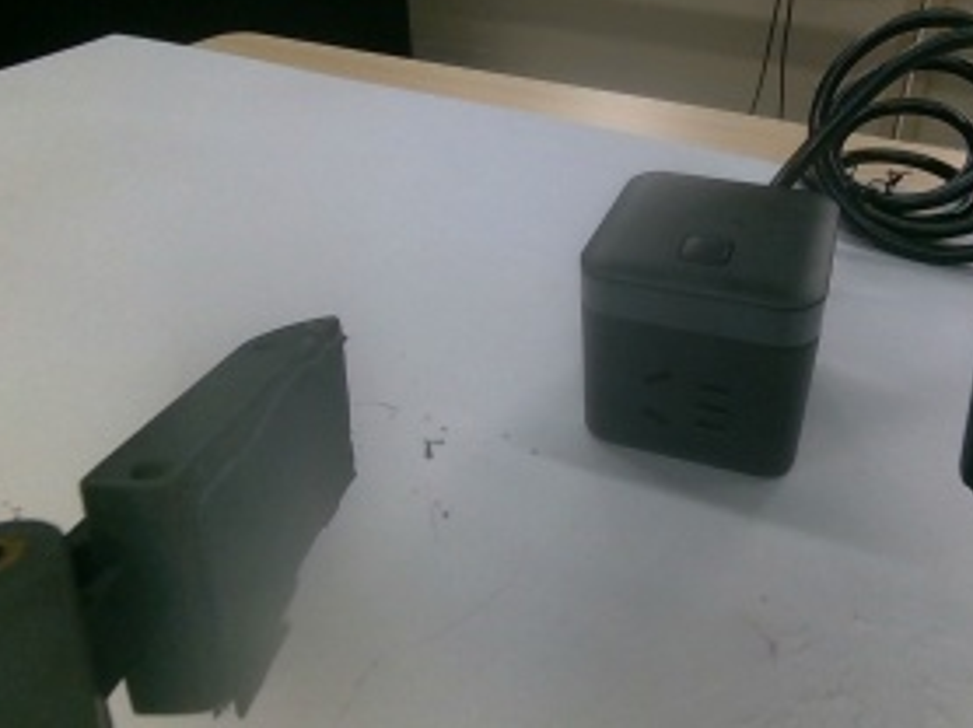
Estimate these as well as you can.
Q: Tell me the width of the dark cube power strip in the real world. (Unit: mm) Roughly is fine. Return JSON.
A: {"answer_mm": 56}
Q: the depth at the dark cube power strip (mm)? Roughly is fine. Return JSON.
A: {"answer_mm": 178}
